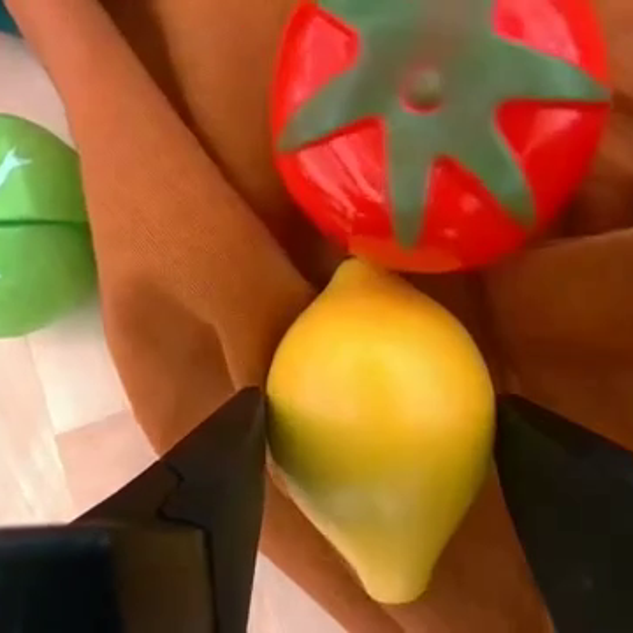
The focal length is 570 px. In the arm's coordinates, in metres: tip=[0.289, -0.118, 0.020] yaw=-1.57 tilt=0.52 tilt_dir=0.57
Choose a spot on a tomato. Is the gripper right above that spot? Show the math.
Tomato: at (435, 122)
Spot straight below the gripper: (381, 416)
Gap right in the image: about 0.014 m
Gap up in the image: about 0.042 m
Image right, in the arm's axes = (cos(yaw), sin(yaw)) = (cos(-1.57), sin(-1.57)) = (0.001, -1.000)
Image up, in the arm's axes = (-sin(yaw), cos(yaw)) = (1.000, 0.001)
Move = gap right * image right + gap up * image up = 0.014 * (0.001, -1.000) + 0.042 * (1.000, 0.001) = (0.042, -0.014) m
Goal = tip + move = (0.289, -0.118) + (0.042, -0.014) = (0.331, -0.132) m
Length of the move = sqrt(0.042^2 + (-0.014)^2) = 0.044 m
Lined up (within 0.02 m)? 0.044 >= 0.02, so no
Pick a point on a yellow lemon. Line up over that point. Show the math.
Yellow lemon: at (380, 414)
Spot straight below the gripper: (381, 416)
Gap right in the image: about 0.004 m
Gap up in the image: about 0.003 m
Image right, in the arm's axes = (cos(yaw), sin(yaw)) = (cos(-1.57), sin(-1.57)) = (0.001, -1.000)
Image up, in the arm's axes = (-sin(yaw), cos(yaw)) = (1.000, 0.001)
Move = gap right * image right + gap up * image up = 0.004 * (0.001, -1.000) + 0.003 * (1.000, 0.001) = (0.003, -0.004) m
Goal = tip + move = (0.289, -0.118) + (0.003, -0.004) = (0.292, -0.122) m
Length of the move = sqrt(0.003^2 + (-0.004)^2) = 0.005 m
Lined up before moving (within 0.02 m)? 0.005 < 0.02, so yes
